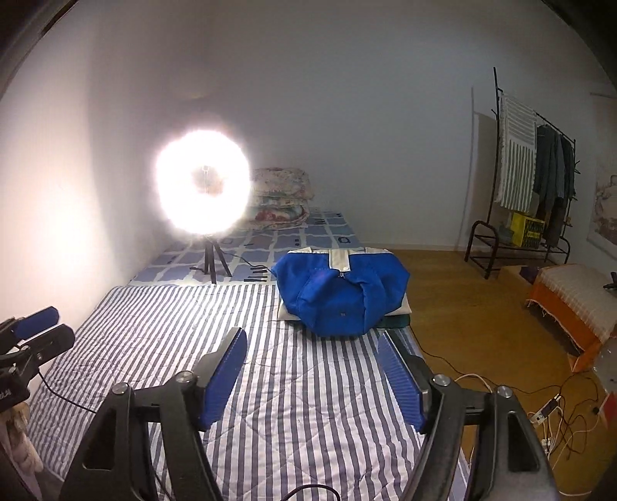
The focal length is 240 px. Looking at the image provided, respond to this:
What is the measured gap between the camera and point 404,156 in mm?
1601

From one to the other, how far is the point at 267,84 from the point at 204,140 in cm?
122.4

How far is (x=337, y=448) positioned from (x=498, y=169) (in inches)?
80.61

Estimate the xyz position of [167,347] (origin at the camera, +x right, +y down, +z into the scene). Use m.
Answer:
(-0.338, 0.192, 0.474)

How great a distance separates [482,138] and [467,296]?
4.893 feet

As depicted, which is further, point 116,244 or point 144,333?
point 116,244

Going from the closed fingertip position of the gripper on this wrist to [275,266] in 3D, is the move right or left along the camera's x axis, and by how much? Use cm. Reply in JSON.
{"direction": "left", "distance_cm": 8.1}

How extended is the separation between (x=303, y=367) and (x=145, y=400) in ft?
1.39

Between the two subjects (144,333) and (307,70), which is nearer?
(144,333)

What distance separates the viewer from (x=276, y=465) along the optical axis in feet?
0.88

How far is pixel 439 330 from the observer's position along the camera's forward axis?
1.01m

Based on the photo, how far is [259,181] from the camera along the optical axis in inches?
46.75

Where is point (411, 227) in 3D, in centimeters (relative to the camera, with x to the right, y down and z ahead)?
(88.7, -34.8, 187.7)

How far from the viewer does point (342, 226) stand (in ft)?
4.60

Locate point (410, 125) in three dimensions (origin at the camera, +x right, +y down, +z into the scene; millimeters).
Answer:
(795, -1110, 1482)

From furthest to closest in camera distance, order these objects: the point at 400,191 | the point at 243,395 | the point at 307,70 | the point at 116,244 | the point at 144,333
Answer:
the point at 400,191 > the point at 307,70 > the point at 116,244 > the point at 144,333 > the point at 243,395

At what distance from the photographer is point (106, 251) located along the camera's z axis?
65.5 cm

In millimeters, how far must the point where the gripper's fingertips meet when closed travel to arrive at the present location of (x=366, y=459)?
304

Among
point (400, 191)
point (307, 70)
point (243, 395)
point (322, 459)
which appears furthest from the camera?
point (400, 191)

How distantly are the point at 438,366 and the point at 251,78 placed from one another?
2.07m

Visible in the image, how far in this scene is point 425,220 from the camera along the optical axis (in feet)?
6.08

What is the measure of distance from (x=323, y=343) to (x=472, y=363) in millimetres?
771

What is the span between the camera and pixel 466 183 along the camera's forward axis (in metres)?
1.68

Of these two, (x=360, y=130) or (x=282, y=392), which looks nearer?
(x=282, y=392)

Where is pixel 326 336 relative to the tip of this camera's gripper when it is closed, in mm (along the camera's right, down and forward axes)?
(43, 124, 408)

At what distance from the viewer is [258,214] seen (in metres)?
1.27

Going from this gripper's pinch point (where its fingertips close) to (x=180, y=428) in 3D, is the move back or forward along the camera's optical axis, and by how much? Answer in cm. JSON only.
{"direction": "back", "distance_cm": 7.6}
